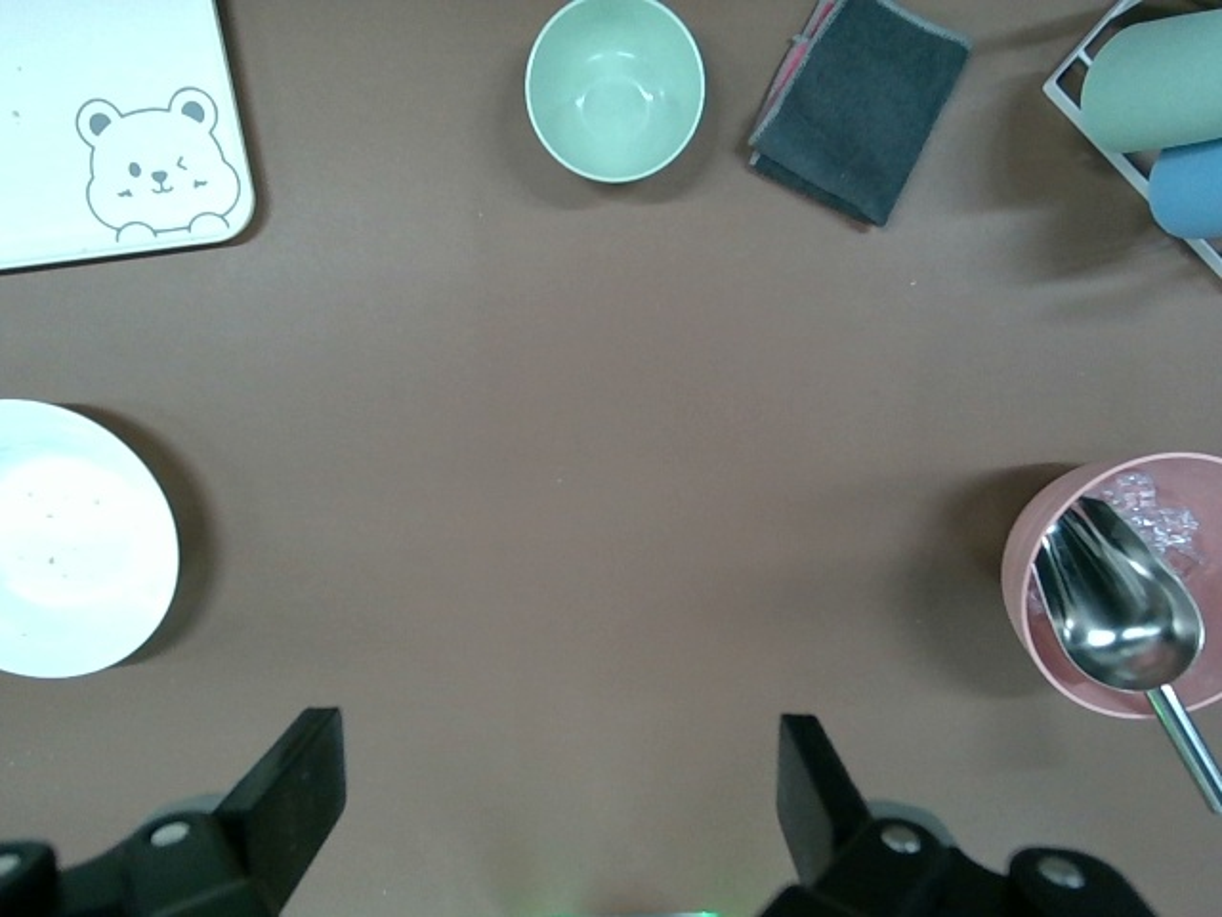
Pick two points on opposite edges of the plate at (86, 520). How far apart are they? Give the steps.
Real span ≈ 20.6 cm
Edges: (89, 419), (89, 671)
Apparent span = 671 - 419 = 252 px
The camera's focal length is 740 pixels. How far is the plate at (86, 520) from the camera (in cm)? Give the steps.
Depth = focal length × real span / apparent span = 740 × 20.6 / 252 = 60.5 cm
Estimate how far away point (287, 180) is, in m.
0.552
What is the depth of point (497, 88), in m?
0.541
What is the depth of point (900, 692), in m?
0.632
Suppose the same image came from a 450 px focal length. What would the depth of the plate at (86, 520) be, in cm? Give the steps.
Depth = focal length × real span / apparent span = 450 × 20.6 / 252 = 36.8 cm
